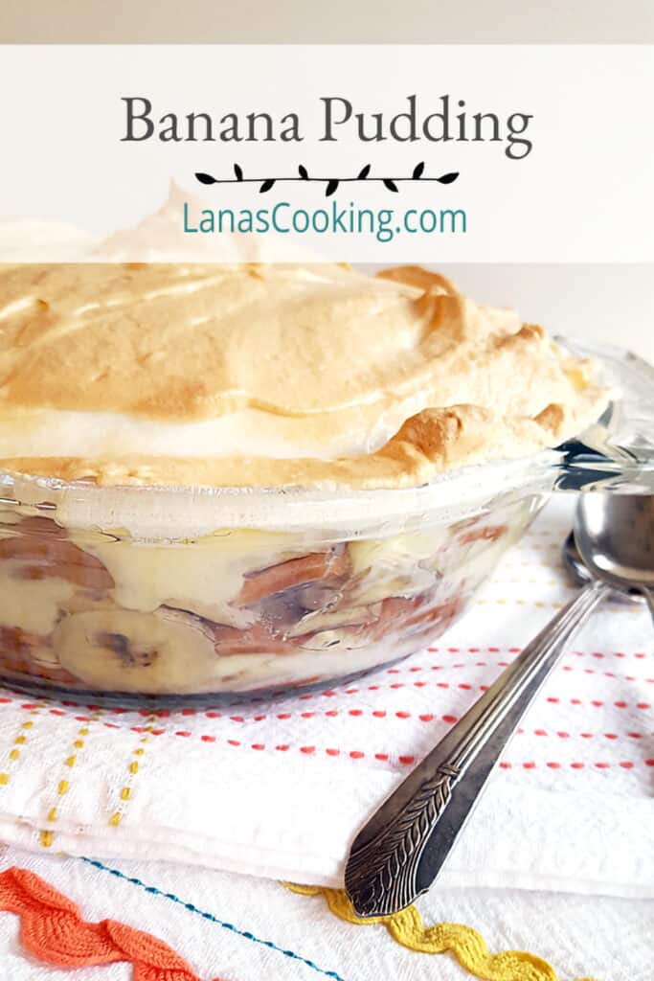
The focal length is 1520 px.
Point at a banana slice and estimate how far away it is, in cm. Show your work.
Location: (135, 651)
Edge pixels: (53, 642), (217, 659)
Size in pixels = √((217 − 53)² + (659 − 642)²) = 165 px
Actual size ≈ 3.2 cm
Depth = focal length × actual size ÷ size in pixels = 1520 × 3.2 ÷ 165 = 29.5 cm
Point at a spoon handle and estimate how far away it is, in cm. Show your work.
Location: (451, 777)
Edge pixels: (357, 912), (596, 580)
Size in pixels = √((596 − 357)² + (912 − 580)²) = 409 px
Actual size ≈ 7.5 cm
Depth = focal length × actual size ÷ size in pixels = 1520 × 7.5 ÷ 409 = 27.9 cm
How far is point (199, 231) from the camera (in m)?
0.354
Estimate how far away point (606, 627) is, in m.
0.355
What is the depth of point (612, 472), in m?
0.306
